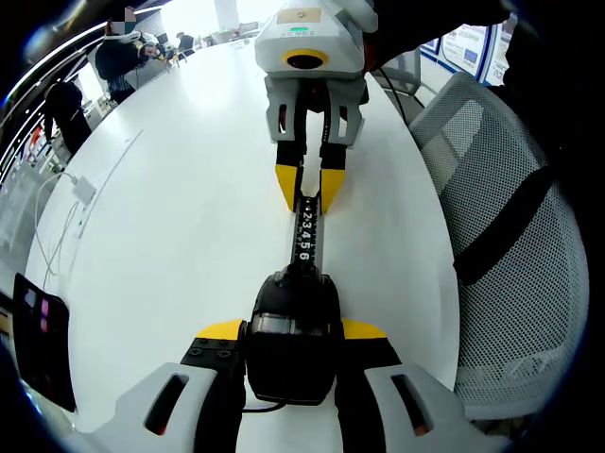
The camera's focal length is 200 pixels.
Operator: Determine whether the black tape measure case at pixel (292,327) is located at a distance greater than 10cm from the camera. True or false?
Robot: False
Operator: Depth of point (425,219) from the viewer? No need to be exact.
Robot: 21cm
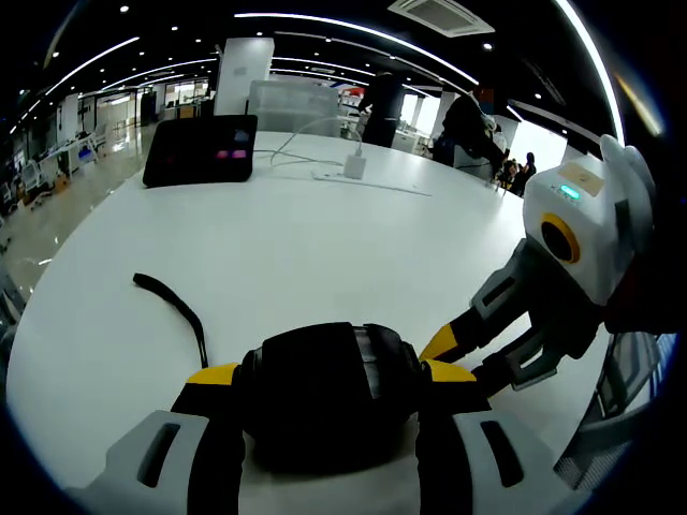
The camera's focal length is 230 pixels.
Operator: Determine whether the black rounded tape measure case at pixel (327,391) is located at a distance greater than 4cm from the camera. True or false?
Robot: True
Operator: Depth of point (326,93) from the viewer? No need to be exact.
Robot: 94cm
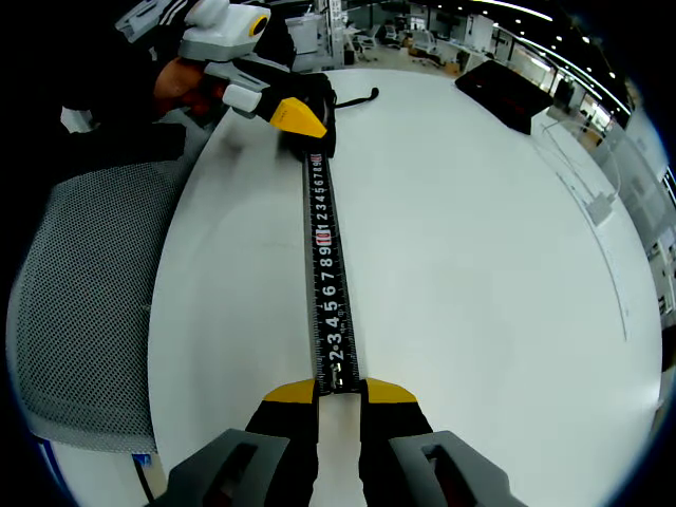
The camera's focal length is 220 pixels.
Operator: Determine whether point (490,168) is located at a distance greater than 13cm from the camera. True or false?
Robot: True
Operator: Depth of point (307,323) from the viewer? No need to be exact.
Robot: 15cm
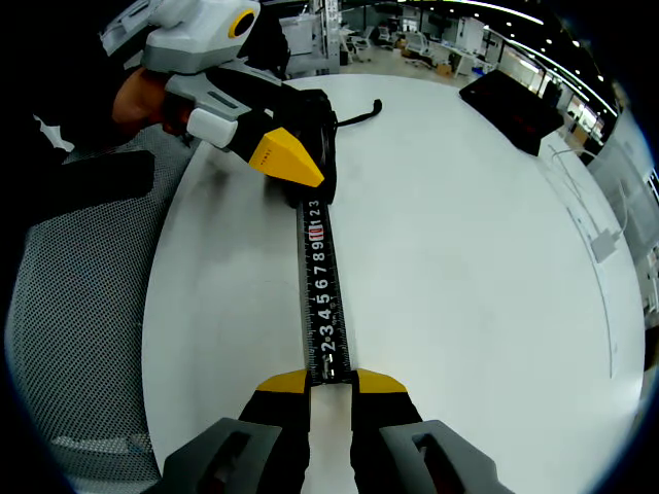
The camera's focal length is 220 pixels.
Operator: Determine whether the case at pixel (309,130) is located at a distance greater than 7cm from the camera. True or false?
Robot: True
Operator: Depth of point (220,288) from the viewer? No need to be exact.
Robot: 16cm
